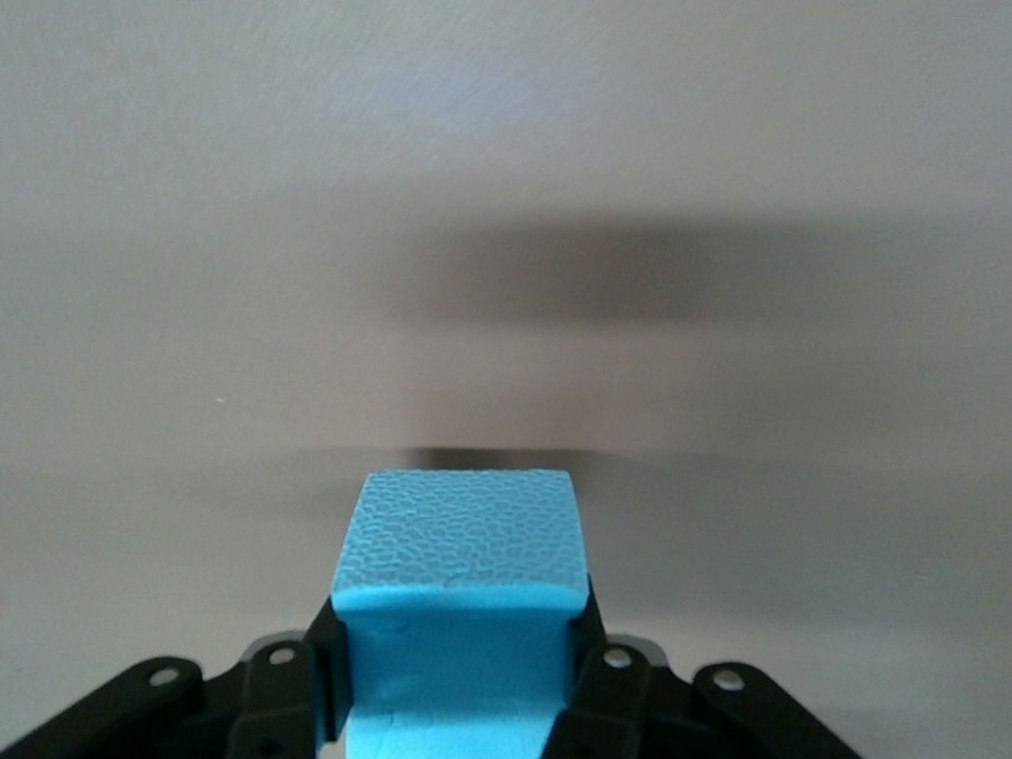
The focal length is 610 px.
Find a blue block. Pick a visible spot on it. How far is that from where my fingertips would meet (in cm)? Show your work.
Where the fingertips would meet: pixel (469, 604), depth ~ 16.4 cm
Blue block: pixel (459, 593), depth ~ 13.3 cm
Forward = object depth - fingertip depth = 13.3 - 16.4 = -3.1 cm
Right of the fingertips ~ 0.0 cm
Down from the fingertips ~ -1.4 cm
Total distance = sqrt(forward**2 + right**2 + down**2) = sqrt((-3.1)**2 + 0.0**2 + (-1.4)**2) = 3.4 cm
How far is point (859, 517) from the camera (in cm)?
21.5
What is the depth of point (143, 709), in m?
0.099
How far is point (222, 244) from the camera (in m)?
0.189
